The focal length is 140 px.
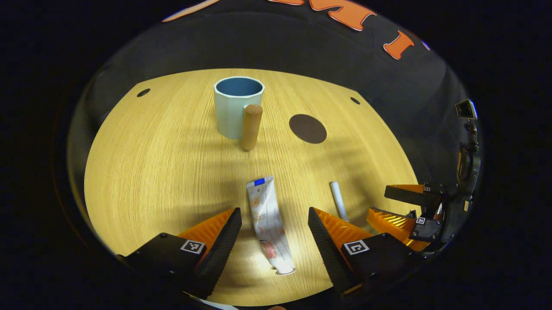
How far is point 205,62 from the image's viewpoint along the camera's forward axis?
38.2 cm

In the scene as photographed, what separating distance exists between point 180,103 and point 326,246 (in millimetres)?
430

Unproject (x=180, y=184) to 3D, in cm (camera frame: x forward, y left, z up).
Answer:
(18.4, 15.5, -4.9)

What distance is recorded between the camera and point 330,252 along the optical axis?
0.07 m

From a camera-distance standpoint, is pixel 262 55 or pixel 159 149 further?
pixel 262 55

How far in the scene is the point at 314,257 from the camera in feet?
0.56

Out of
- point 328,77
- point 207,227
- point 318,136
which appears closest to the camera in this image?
point 207,227

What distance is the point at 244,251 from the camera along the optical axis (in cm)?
15.8

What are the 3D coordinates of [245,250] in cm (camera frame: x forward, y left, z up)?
(15.9, 4.5, -15.9)

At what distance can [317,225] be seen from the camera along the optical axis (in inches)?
4.56

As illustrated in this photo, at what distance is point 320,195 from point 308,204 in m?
0.03

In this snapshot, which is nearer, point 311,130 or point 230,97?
point 230,97

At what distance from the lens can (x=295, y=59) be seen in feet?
1.47

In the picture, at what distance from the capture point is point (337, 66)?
447 millimetres

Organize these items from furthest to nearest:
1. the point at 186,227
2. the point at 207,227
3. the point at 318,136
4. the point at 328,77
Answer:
the point at 328,77 → the point at 318,136 → the point at 186,227 → the point at 207,227

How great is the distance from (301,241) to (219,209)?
0.14 metres

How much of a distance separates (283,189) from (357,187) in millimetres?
179

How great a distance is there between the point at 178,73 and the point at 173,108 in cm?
31.2

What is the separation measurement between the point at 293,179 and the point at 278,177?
1.10 inches

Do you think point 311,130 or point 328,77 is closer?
point 311,130

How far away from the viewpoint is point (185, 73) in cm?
36.8

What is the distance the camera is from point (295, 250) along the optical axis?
17.4 centimetres

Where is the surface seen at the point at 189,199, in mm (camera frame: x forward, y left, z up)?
(177, 135, -75)
